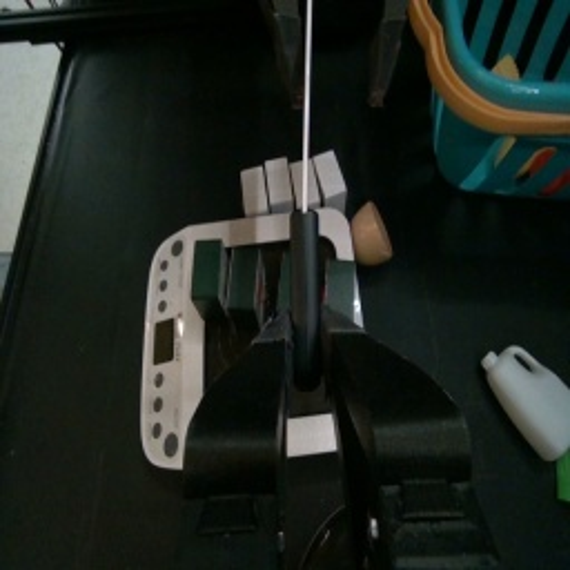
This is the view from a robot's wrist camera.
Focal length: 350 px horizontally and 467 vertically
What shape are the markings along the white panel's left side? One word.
Circles
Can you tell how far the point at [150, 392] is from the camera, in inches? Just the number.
11.3
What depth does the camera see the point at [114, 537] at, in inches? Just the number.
10.4
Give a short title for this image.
Gripper Above a Cluttered Dark Table
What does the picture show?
A black gripper holds a thin tool with a black handle over a white device with buttons, on a dark surface with a teal basket and a white bottle-like container nearby.
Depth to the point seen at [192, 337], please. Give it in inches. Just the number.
11.5
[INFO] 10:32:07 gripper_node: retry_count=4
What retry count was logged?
The logged retry count was 4.
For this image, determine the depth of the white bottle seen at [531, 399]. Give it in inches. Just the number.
10.5
